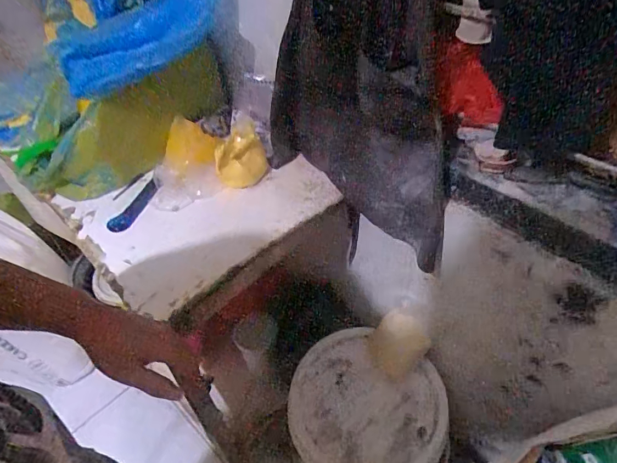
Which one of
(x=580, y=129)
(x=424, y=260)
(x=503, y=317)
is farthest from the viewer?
(x=424, y=260)

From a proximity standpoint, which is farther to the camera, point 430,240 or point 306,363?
point 306,363

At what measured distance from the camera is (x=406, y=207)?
2.368 feet

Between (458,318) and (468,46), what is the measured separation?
1.501 feet

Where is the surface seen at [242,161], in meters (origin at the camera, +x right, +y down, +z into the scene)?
(-0.124, -0.134, 0.806)

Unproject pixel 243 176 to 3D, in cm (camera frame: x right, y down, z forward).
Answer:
(-12.0, -10.2, 78.6)

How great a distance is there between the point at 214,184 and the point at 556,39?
0.575 meters

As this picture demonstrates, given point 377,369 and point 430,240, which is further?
point 377,369

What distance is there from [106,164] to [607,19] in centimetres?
83.2

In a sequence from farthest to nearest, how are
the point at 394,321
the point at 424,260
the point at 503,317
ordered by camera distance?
the point at 394,321 > the point at 424,260 > the point at 503,317

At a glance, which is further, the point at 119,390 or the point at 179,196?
the point at 119,390

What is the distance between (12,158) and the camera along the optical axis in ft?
3.035

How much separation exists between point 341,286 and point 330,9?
552 mm

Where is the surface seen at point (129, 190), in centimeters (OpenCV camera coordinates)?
(-34.2, -7.9, 81.2)

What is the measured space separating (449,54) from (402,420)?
26.21 inches

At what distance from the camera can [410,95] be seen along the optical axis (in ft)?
2.115

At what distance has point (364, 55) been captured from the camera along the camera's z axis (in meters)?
0.570

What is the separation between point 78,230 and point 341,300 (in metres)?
0.545

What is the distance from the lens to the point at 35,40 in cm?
117.8

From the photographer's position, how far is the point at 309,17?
68.7cm

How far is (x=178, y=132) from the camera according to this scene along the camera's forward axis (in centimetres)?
88.2

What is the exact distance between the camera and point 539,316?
63.1 centimetres

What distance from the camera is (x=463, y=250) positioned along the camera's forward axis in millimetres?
688
